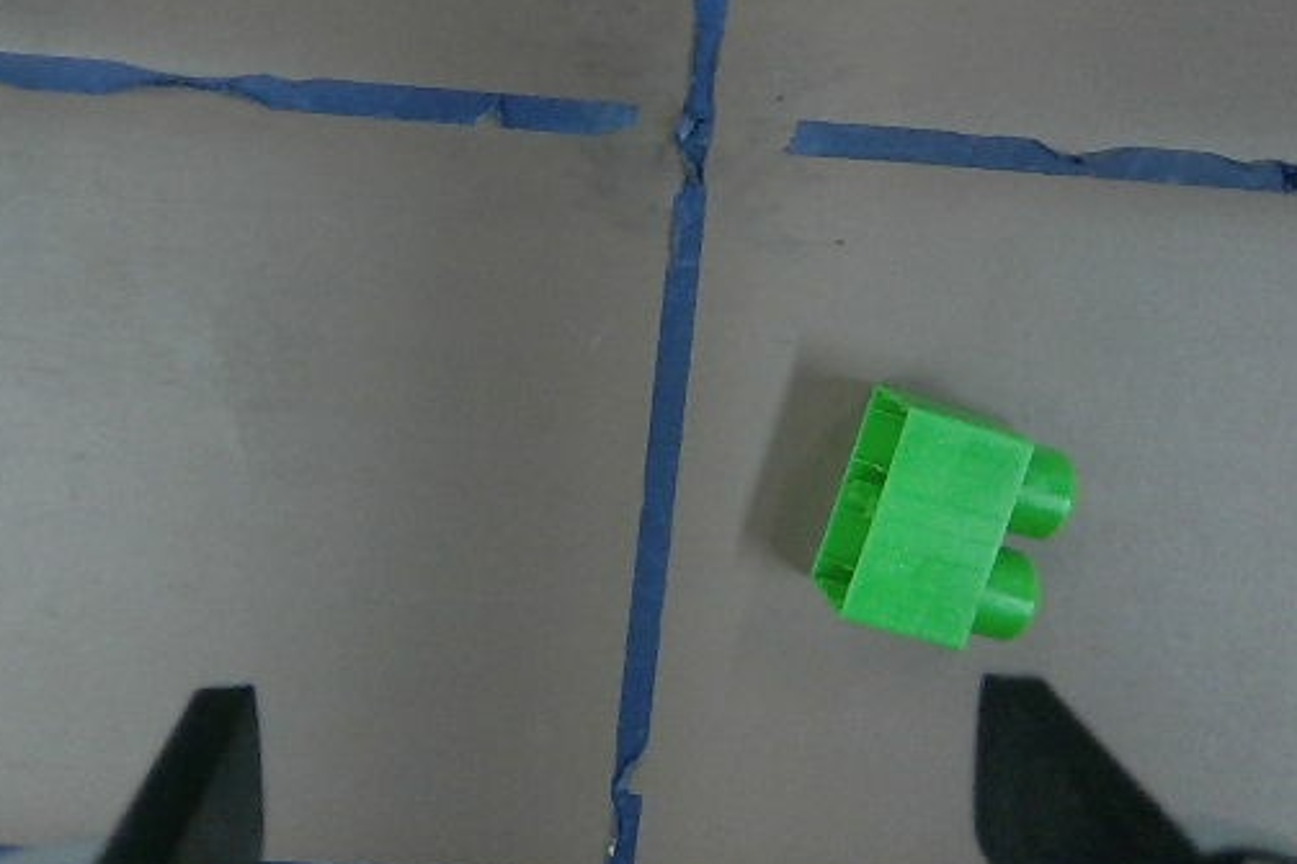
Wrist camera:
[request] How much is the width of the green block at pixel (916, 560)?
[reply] I'd say 5.4 centimetres.
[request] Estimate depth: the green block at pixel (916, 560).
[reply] The camera is 33.2 centimetres from the green block at pixel (916, 560).
